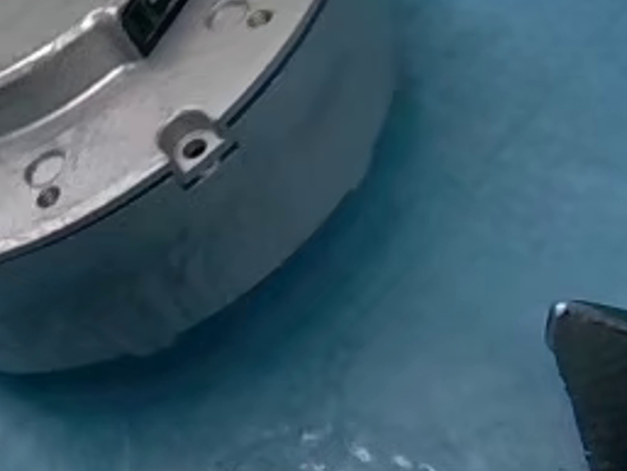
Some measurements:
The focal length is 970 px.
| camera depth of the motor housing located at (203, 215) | 11.7cm. |
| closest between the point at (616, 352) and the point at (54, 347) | The point at (616, 352). |
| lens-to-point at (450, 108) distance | 15.9cm. |
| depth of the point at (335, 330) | 14.2cm. |
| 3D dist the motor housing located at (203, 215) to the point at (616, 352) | 4.7cm. |
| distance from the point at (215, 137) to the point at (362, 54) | 2.9cm. |
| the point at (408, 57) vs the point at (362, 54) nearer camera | The point at (362, 54). |
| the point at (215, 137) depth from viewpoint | 11.1cm. |
